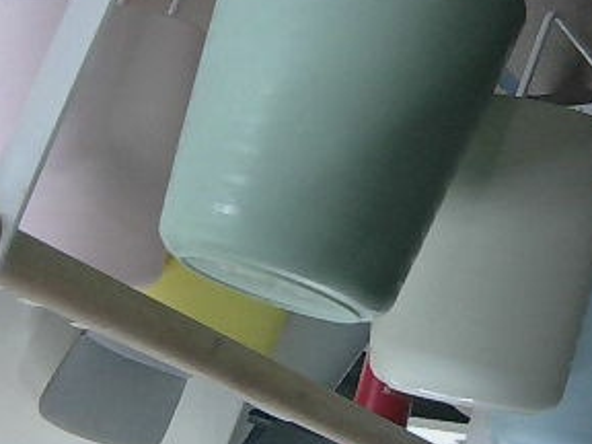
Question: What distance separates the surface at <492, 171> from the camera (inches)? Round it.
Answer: 10

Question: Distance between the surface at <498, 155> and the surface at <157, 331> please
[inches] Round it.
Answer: 4

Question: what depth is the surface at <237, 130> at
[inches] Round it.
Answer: 8

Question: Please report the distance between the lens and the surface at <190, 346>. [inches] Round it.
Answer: 10

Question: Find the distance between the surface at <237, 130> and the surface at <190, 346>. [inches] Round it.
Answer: 3

